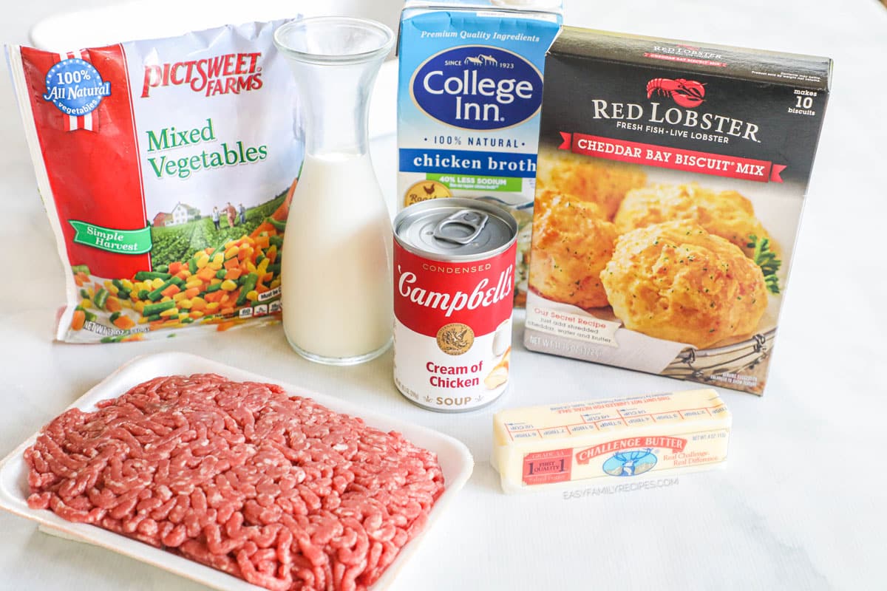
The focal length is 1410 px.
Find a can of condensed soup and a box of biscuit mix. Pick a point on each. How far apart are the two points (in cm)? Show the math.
Can of condensed soup: at (452, 303), depth ≈ 72.0 cm
Box of biscuit mix: at (668, 202), depth ≈ 74.7 cm
Offset in the image plane ≈ 12.6 cm
Depth offset = 74.7 - 72.0 = 2.7 cm
Straight-line distance = √(offset in the image plane² + depth offset²) = √(12.6² + 2.7²) = 12.9 cm
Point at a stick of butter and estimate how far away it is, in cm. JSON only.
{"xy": [609, 439], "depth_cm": 70.0}
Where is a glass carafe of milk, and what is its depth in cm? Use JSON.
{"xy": [335, 198], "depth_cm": 76.2}
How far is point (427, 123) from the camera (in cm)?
79.3
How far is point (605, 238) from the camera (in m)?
0.767
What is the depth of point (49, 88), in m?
0.736
